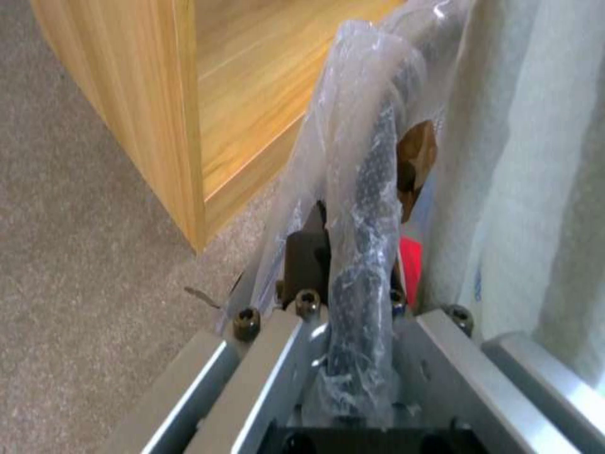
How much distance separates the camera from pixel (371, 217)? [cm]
About 10.5 centimetres.

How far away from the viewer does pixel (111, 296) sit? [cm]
About 40.1 centimetres.

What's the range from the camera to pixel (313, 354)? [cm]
About 9.9 centimetres.

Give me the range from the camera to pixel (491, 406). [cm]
About 6.6 centimetres.

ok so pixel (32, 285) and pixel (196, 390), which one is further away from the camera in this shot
Pixel (32, 285).

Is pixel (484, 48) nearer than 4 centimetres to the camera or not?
No.

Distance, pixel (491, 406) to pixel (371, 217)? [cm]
About 5.4 centimetres.

